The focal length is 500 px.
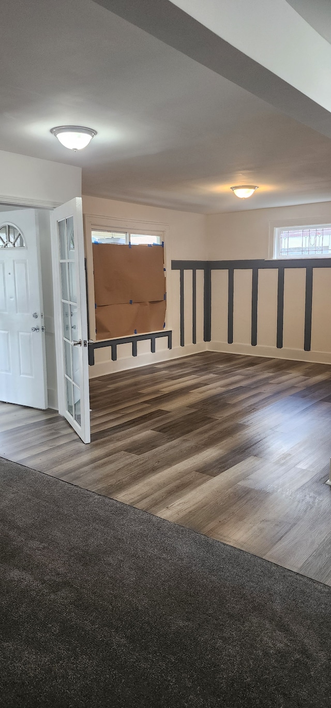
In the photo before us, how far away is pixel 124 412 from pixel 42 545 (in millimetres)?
2588

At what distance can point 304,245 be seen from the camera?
7801 millimetres

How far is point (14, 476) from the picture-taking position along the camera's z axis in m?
3.54

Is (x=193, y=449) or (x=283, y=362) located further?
(x=283, y=362)

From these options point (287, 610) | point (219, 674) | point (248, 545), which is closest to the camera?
point (219, 674)

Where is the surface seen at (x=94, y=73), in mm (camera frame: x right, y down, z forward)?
(-365, -1442, 2555)

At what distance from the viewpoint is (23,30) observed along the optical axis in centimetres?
211

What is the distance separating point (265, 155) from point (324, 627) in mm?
3626

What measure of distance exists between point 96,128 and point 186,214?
194 inches

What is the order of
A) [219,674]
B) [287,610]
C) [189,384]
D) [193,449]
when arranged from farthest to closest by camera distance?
[189,384]
[193,449]
[287,610]
[219,674]

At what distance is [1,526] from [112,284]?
457 cm

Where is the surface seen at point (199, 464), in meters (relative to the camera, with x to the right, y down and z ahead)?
(0.26, 0.84, 3.78)

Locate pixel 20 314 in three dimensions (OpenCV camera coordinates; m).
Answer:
(-1.51, -0.41, 5.21)

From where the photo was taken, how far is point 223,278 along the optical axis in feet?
28.7

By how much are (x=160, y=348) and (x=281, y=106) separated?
19.8ft

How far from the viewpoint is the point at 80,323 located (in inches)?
160

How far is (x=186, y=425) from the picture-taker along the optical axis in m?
4.76

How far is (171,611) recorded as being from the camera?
2150mm

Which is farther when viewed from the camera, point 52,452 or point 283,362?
point 283,362

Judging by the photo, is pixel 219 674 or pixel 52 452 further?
pixel 52 452

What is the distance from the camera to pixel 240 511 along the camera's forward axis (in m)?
3.03

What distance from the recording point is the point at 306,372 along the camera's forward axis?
23.4ft

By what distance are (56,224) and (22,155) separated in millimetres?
674
